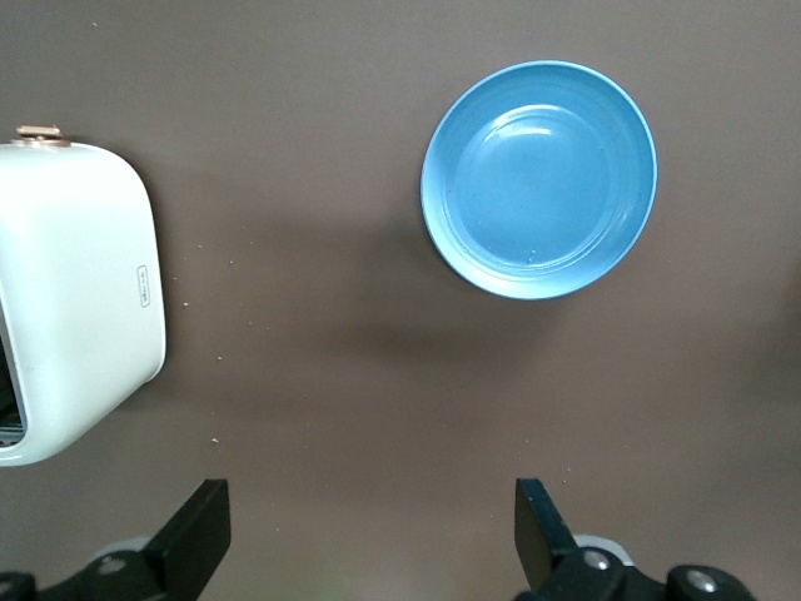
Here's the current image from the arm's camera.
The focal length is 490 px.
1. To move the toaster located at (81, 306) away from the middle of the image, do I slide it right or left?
Left
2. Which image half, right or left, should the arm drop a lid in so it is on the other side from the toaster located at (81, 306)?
Right
